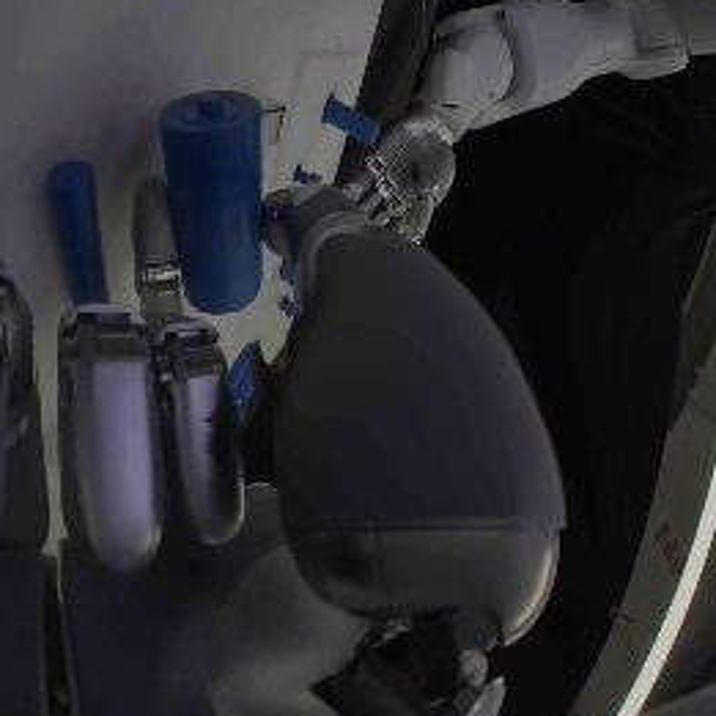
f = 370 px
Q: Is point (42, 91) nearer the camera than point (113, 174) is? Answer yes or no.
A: yes
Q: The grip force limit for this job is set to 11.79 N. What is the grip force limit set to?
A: 11.79 N
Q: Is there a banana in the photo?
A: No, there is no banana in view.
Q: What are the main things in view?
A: Robot hands, a robot arm, blue cylinders and a pale surface
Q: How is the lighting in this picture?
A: Dim, with dark shadows
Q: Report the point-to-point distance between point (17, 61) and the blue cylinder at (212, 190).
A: They're about 65 mm apart.
